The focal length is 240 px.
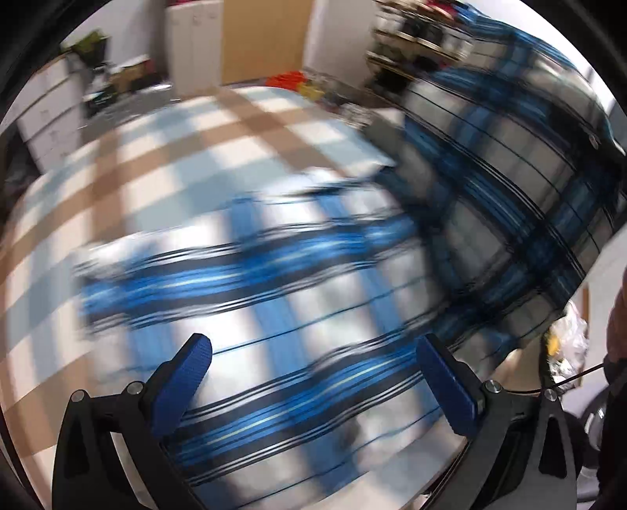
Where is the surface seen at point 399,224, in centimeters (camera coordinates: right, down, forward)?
(9.2, -4.5, 23.5)

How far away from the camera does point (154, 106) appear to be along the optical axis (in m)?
0.695

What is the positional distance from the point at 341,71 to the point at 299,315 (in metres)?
1.961

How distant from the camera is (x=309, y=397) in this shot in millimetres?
148

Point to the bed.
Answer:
(156, 165)

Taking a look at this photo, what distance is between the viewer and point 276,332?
166 millimetres

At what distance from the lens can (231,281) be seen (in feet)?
0.587

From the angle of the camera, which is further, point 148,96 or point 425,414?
point 148,96

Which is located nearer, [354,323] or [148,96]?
[354,323]

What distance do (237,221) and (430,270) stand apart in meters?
0.187

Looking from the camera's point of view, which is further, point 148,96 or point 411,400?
point 148,96

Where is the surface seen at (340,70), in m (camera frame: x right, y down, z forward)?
(0.224, -1.510, 1.378)

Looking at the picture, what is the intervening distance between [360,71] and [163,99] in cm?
131.4

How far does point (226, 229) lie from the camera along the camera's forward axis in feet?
0.656

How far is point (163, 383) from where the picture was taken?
6.5 centimetres

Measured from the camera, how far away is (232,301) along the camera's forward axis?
0.171m

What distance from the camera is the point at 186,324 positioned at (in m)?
0.157

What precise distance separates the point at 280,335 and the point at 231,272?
0.062 meters
